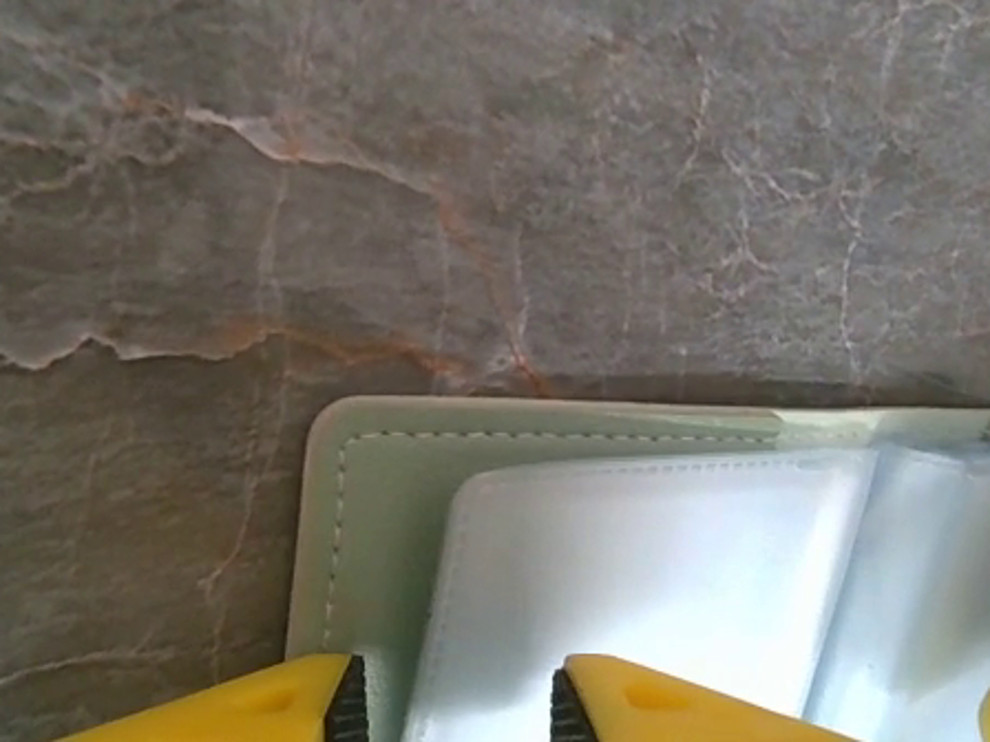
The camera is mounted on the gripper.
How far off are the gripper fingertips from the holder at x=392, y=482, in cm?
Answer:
2.4 cm
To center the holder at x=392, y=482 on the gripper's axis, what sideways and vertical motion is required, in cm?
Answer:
0.7 cm to the left, 2.2 cm up
